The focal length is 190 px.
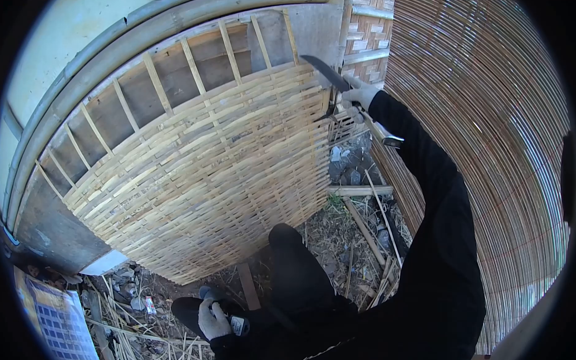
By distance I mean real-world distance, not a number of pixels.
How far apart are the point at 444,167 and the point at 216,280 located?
41.85 inches

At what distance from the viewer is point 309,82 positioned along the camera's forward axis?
0.578 meters

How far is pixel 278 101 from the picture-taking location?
0.550 m

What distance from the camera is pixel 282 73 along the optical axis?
0.511m

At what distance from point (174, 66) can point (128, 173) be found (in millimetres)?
318

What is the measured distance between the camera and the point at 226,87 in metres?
0.442

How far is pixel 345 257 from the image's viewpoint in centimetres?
96.5

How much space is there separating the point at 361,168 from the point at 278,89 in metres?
0.832

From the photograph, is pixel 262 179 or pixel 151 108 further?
pixel 262 179

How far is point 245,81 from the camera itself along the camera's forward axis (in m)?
0.463

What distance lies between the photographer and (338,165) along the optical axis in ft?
3.874

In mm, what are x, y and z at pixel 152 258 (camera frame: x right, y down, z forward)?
(-576, 335, 603)

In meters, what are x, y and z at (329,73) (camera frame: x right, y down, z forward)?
(0.111, -0.285, 0.446)

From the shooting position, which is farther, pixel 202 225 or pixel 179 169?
pixel 202 225

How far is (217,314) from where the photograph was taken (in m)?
0.400

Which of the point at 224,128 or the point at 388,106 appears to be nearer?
the point at 388,106

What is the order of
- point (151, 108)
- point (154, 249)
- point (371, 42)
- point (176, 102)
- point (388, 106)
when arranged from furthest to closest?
1. point (371, 42)
2. point (154, 249)
3. point (176, 102)
4. point (151, 108)
5. point (388, 106)

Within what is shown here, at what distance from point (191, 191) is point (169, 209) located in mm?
102

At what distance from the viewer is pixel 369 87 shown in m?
0.353

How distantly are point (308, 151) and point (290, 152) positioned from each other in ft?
0.300

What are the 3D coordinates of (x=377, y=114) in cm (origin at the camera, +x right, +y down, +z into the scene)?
(17.9, -13.2, 33.4)

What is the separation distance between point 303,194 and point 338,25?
752 millimetres

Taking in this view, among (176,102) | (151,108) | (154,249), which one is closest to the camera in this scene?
(151,108)
